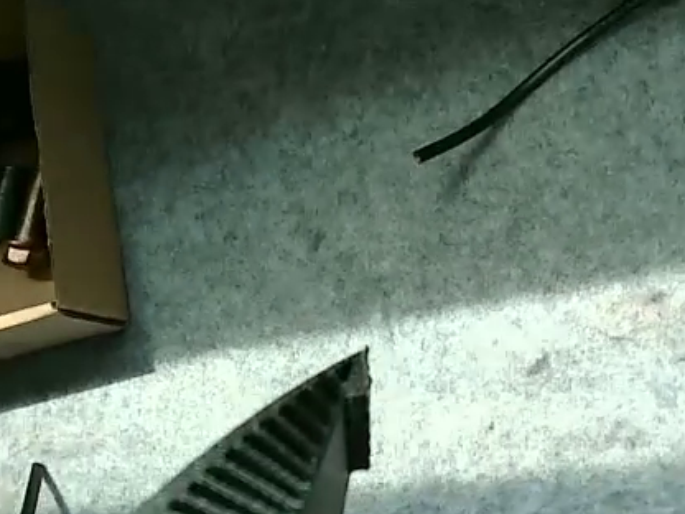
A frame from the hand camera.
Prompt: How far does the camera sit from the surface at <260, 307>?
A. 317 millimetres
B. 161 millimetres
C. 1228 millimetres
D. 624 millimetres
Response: A

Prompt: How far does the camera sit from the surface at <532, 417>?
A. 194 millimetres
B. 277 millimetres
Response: B

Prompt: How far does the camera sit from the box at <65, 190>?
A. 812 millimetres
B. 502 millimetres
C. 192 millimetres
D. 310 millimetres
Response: D

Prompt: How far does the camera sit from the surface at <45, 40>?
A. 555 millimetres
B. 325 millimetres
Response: B

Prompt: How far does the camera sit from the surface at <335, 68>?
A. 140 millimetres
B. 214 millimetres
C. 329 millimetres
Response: C

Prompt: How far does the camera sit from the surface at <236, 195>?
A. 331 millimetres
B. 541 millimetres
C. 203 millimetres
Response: A

